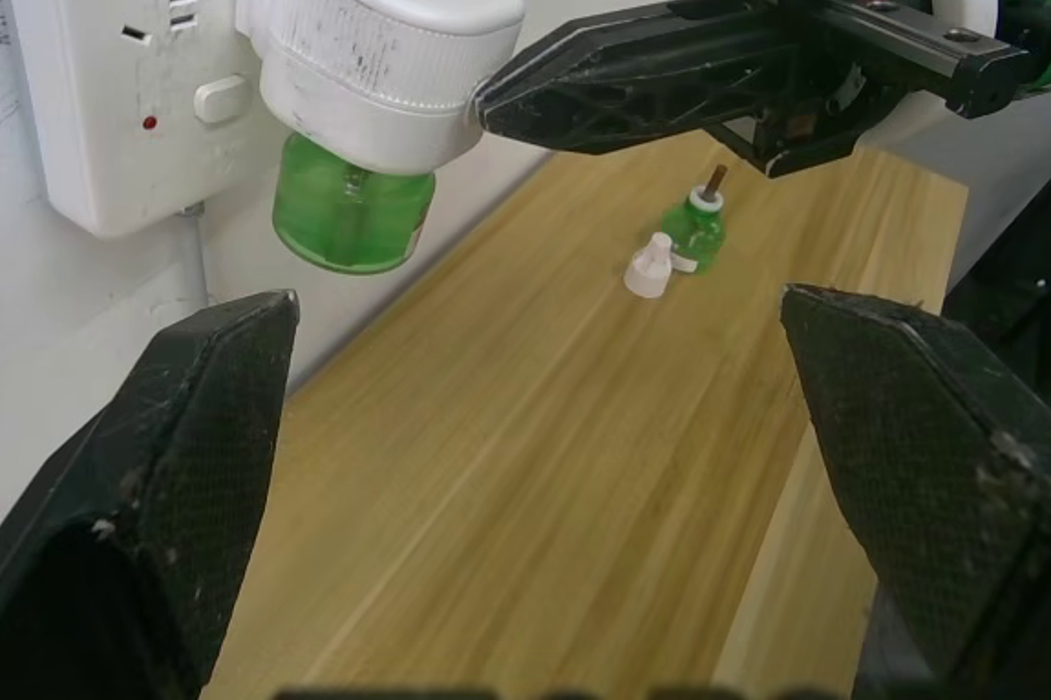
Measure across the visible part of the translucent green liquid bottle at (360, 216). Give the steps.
Real span ≈ 3.8 cm
Edges: (276, 191), (418, 233)
Apparent span = sqrt((418 - 276)^2 + (233 - 191)^2) = 148 px
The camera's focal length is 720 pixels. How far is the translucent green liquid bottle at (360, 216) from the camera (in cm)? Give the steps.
Depth = focal length * real span / apparent span = 720 * 3.8 / 148 = 18.5 cm
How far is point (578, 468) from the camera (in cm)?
37.6
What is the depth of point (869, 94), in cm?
16.8
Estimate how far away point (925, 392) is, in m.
0.072
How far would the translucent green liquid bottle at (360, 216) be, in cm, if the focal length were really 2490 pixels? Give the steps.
Depth = focal length * real span / apparent span = 2490 * 3.8 / 148 = 63.9 cm
